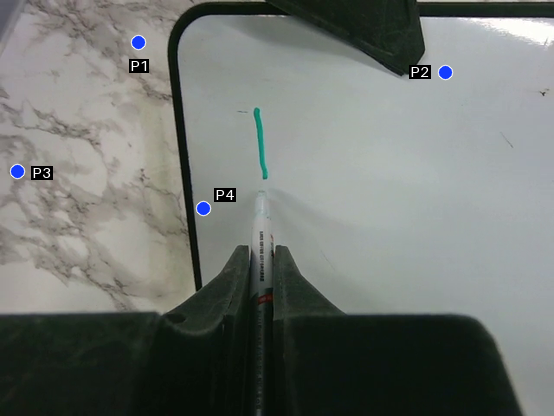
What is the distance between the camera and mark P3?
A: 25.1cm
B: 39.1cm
B
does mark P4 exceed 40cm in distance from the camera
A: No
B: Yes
A
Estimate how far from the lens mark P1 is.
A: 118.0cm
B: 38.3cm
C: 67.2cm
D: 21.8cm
B
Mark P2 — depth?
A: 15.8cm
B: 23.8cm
A
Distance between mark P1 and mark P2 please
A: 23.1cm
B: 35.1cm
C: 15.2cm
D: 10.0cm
B
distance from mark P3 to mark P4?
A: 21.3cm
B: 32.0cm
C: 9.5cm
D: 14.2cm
B
